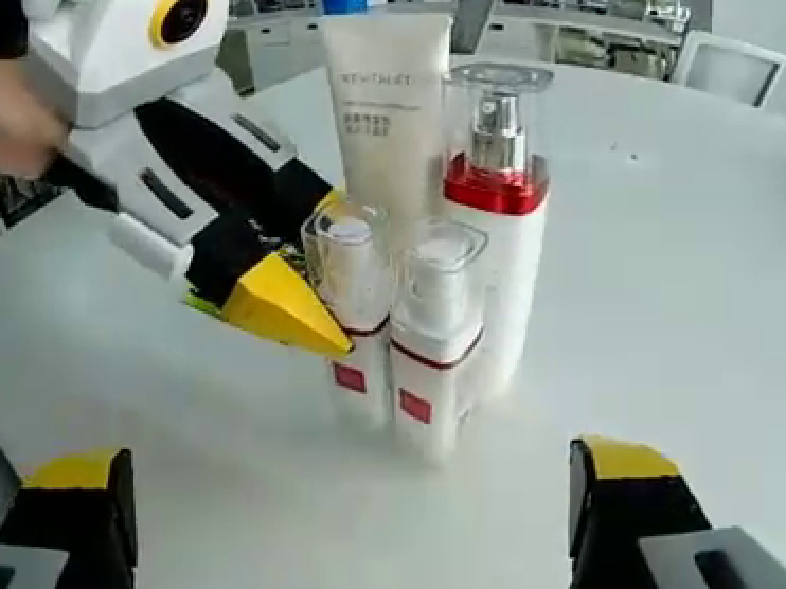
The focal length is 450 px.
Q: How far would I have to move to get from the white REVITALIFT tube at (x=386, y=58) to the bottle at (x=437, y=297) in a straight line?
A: Around 9.6 centimeters, point to point.
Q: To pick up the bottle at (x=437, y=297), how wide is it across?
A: I'd say 3.1 centimeters.
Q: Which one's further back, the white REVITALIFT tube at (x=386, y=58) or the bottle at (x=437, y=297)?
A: The white REVITALIFT tube, by depth.
